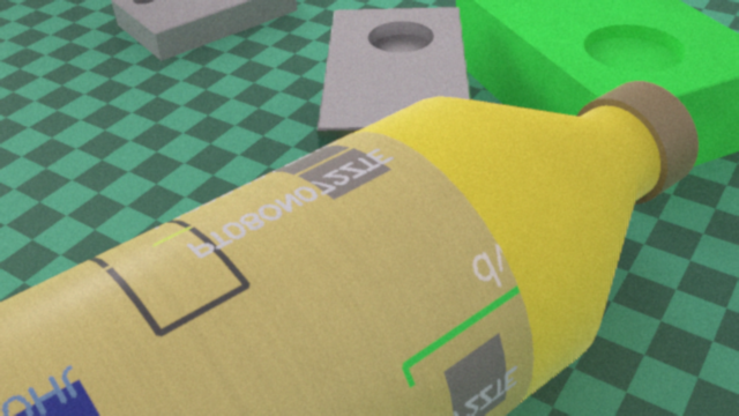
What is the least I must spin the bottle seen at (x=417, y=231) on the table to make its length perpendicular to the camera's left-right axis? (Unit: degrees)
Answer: 53
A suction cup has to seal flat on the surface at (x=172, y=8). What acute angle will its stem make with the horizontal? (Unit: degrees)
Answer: 90
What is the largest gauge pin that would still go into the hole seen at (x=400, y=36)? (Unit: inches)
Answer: 0.8
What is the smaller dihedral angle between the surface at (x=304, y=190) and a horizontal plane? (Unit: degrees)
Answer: 8
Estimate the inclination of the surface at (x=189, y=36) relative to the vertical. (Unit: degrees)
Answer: 0
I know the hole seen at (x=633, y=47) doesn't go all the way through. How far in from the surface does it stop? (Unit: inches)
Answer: 0.2
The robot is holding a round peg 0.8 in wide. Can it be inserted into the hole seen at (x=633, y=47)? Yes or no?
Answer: yes
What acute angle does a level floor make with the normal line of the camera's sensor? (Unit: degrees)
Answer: 40
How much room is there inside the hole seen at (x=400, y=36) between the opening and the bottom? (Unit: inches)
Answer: 0.2
